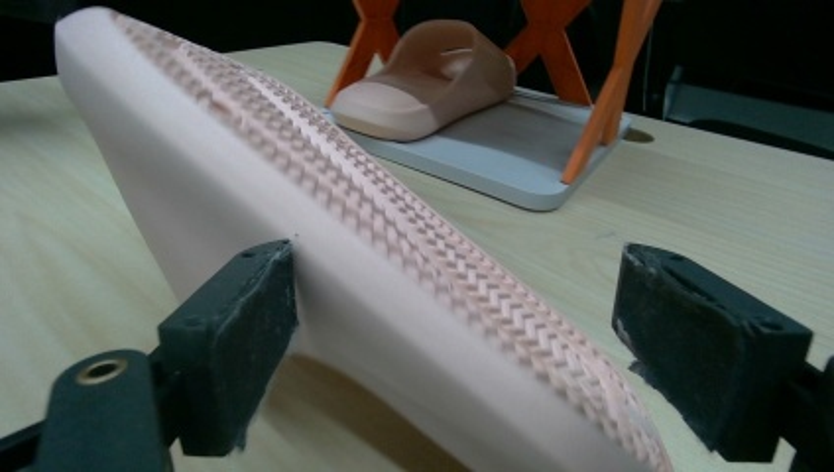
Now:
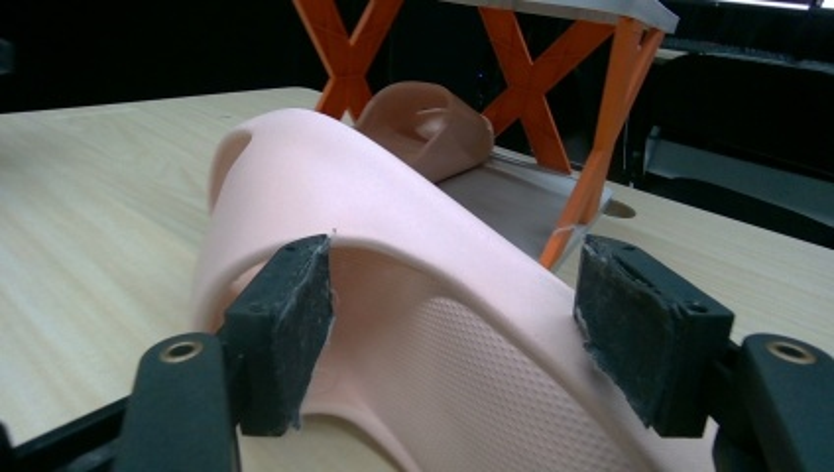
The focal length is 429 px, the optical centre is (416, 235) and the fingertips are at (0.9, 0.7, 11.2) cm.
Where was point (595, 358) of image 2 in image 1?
[618, 164]
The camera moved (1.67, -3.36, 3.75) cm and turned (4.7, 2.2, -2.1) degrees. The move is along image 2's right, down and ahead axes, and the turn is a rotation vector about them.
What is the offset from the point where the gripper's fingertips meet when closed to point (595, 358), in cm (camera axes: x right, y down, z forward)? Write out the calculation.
In image 1: (618, 164)
Lens distortion: small
With the camera's turn undone = (618, 164) rotated by (-4.7, -2.2, 2.1) degrees = (598, 208)
Disparity in y = 208 − 358 = -150 px
Pixels from centre = 208 − 235 = -27 px
Depth = (focal length × move down − pixels from centre × move ahead) / disparity = (429 × (-3.36) − (-27) × 3.75) / (-150) = (-1441.44 − (-101.25)) / (-150) = -1340.19 / (-150) = 8.9 cm
Right of the camera = (x − centre x) × depth / focal length = (595 − 416) × 8.9 / 429 = 3.7 cm
Down from the camera = (y − centre y) × depth / focal length = (358 − 235) × 8.9 / 429 = 2.6 cm
Offset = (right, down, depth) − fingertips = (3.7, 2.6, 8.9) − (0.9, 0.7, 11.2) = (2.8, 1.9, -2.3) cm
Between the fingers? maybe
